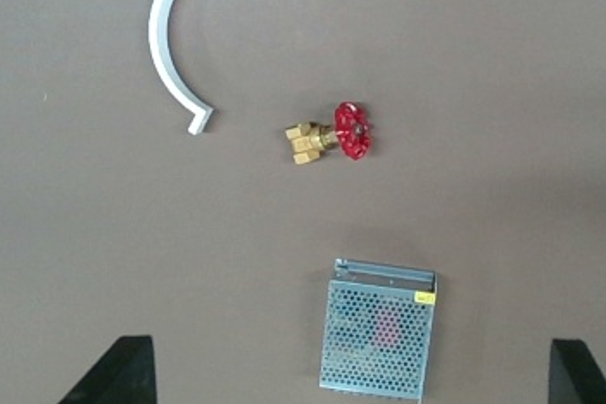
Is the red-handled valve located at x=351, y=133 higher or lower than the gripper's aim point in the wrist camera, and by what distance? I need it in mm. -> Should be 16 millimetres up.
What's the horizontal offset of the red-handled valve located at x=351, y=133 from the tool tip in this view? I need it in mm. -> Just about 28 millimetres to the left.
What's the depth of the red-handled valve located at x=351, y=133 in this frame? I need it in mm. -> It's about 586 millimetres away.
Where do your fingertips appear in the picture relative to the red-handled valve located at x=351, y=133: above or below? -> In the picture, the fingertips are below the red-handled valve located at x=351, y=133.
